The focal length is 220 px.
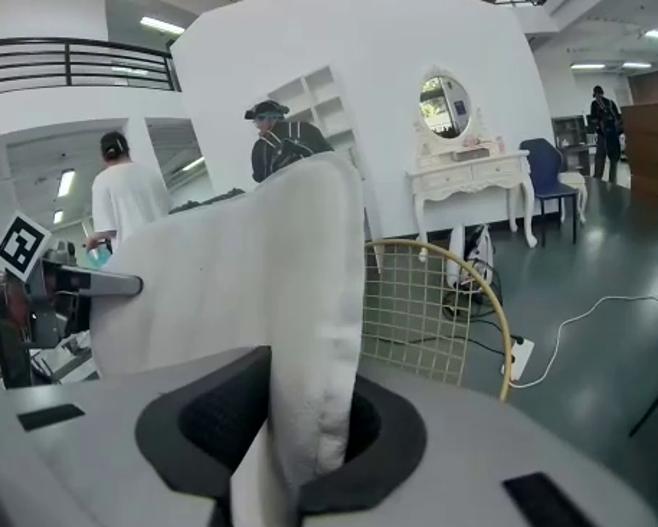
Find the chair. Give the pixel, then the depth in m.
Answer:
[449,313], 1.276 m

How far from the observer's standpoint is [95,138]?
5.494 feet

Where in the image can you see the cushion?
(298, 313)

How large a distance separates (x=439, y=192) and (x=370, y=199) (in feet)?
2.356

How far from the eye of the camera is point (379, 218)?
2.205 meters

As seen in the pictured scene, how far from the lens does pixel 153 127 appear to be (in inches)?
81.53

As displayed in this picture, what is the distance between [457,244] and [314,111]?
1.610 metres

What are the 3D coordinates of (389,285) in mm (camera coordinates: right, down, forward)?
(456, 169, 1658)

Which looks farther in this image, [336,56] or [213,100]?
[213,100]

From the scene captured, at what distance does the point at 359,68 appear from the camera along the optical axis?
1.555 m

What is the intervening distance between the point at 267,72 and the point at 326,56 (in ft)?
2.165

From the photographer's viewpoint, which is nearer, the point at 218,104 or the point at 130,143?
the point at 130,143

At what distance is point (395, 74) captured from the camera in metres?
1.517

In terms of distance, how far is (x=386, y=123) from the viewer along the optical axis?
175.2cm

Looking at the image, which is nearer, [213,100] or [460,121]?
[460,121]

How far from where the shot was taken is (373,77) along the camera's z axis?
157.1 centimetres

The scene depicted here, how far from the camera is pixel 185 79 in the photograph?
6.591ft

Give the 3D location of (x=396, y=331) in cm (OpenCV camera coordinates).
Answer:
(39.5, 39.4, 125.0)

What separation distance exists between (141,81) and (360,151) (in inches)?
125.48
